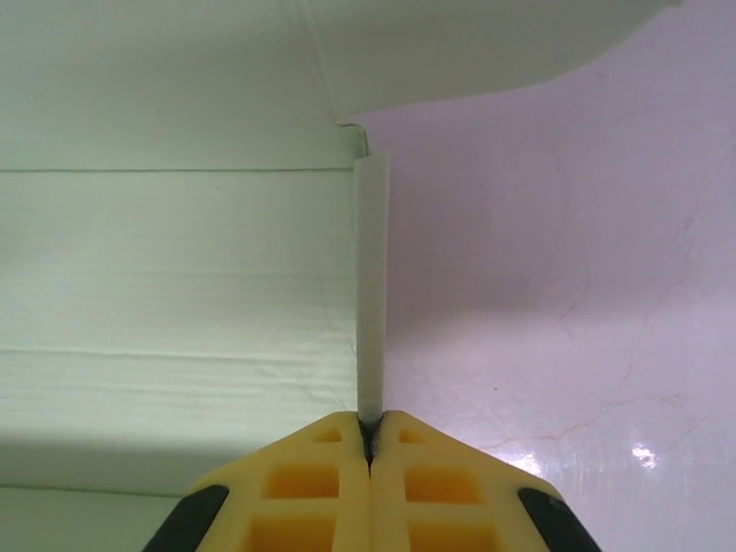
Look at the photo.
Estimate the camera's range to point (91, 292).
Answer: 138 mm.
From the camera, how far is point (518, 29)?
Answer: 106 mm.
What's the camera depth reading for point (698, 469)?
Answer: 120 mm.
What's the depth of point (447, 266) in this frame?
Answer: 120 mm.
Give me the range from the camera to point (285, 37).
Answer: 115 mm.
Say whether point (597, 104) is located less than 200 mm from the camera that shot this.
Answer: Yes.
